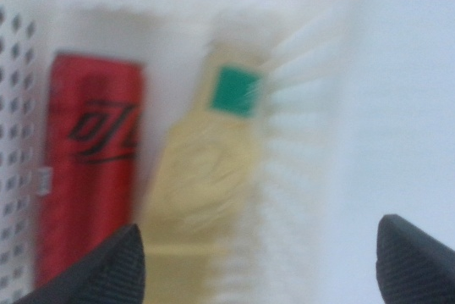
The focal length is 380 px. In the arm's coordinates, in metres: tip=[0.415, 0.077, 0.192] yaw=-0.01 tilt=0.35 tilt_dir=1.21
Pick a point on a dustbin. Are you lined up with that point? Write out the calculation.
Dustbin: pixel (3, 126)
Where the gripper would land: (229, 183)
Error right in the picture ≈ -0.123 m
Error up in the picture ≈ 0.046 m
Picture right, in the arm's axes = (cos(yaw), sin(yaw)) = (cos(-0.01), sin(-0.01)) = (1.000, -0.010)
Picture up, in the arm's axes = (-sin(yaw), cos(yaw)) = (0.010, 1.000)
Move = error right × picture right + error up × picture up = -0.123 × (1.000, -0.010) + 0.046 × (0.010, 1.000) = (-0.123, 0.047) m
Goal = tip + move = (0.415, 0.077) + (-0.123, 0.047) = (0.292, 0.124) m
Distance to move = √((-0.123)² + 0.047²) = 0.132 m
Lined up (within 0.02 m)? 0.132 ≥ 0.02, so no
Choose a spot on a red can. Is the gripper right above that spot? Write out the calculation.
Red can: pixel (90, 168)
Where the gripper would land: (229, 183)
Error right in the picture ≈ -0.081 m
Error up in the picture ≈ 0.020 m
Picture right, in the arm's axes = (cos(yaw), sin(yaw)) = (cos(-0.01), sin(-0.01)) = (1.000, -0.010)
Picture up, in the arm's axes = (-sin(yaw), cos(yaw)) = (0.010, 1.000)
Move = error right × picture right + error up × picture up = -0.081 × (1.000, -0.010) + 0.020 × (0.010, 1.000) = (-0.081, 0.021) m
Goal = tip + move = (0.415, 0.077) + (-0.081, 0.021) = (0.334, 0.098) m
Distance to move = √((-0.081)² + 0.021²) = 0.084 m
Lined up (within 0.02 m)? 0.084 ≥ 0.02, so no
